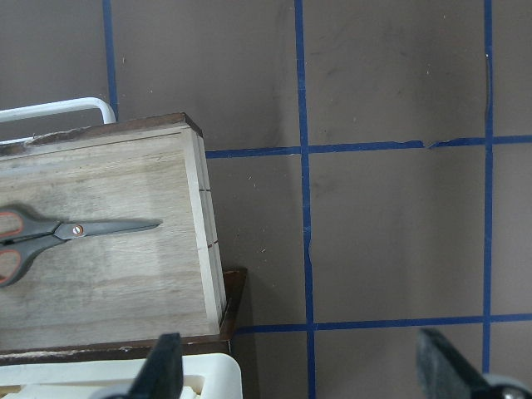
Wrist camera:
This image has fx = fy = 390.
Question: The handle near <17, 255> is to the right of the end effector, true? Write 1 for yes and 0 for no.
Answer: 0

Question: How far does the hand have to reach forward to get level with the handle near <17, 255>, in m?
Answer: 0.221 m.

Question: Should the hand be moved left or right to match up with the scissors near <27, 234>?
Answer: It's left for the scissors near <27, 234>.

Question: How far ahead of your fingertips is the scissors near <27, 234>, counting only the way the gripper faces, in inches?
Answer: About 8.6 in along the axis.

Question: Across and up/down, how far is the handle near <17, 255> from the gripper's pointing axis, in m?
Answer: Shift 0.264 m to the left and 0.020 m down.

